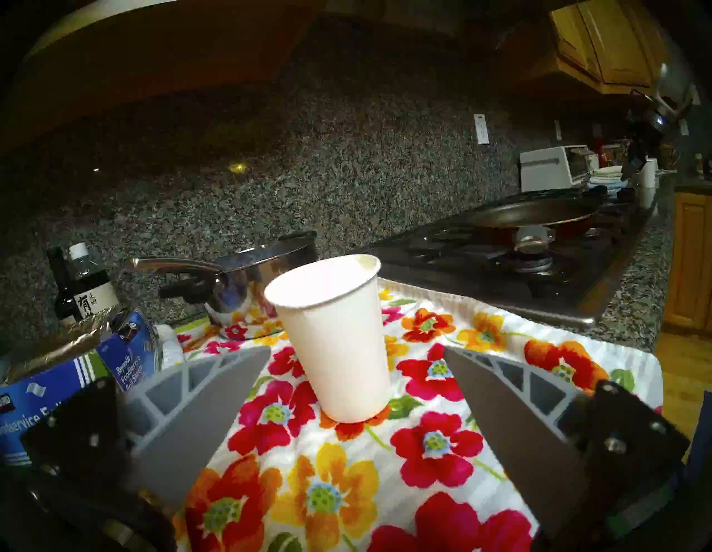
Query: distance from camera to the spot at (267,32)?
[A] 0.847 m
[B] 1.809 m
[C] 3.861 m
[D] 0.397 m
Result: D
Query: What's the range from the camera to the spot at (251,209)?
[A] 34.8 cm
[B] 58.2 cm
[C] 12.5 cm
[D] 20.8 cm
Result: B
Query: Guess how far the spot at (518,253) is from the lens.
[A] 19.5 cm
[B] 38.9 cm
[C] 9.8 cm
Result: B
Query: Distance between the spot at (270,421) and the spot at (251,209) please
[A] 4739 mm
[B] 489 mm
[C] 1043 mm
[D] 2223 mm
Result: B
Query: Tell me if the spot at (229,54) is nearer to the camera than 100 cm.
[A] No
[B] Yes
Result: B
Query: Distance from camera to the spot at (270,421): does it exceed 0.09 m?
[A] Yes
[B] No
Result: A
